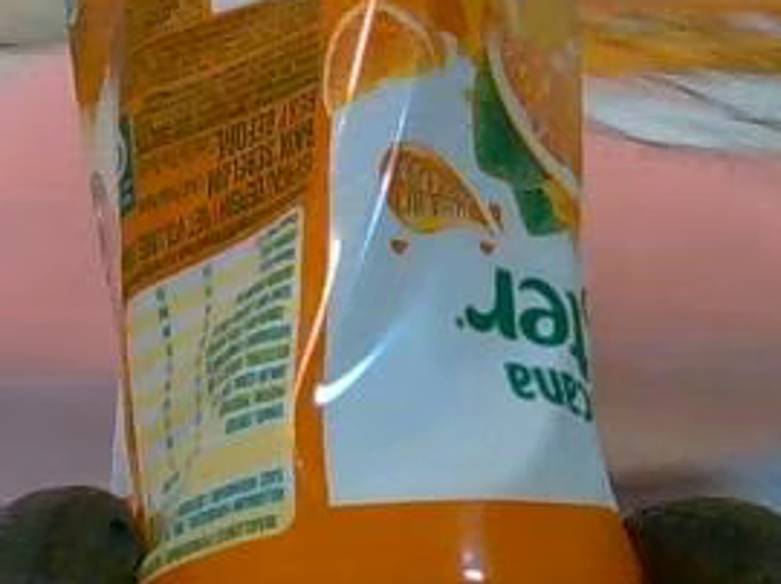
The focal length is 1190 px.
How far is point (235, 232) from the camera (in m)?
0.096
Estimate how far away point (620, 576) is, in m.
0.088
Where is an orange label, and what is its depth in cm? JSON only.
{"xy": [325, 15], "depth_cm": 9.7}
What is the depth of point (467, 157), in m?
0.095
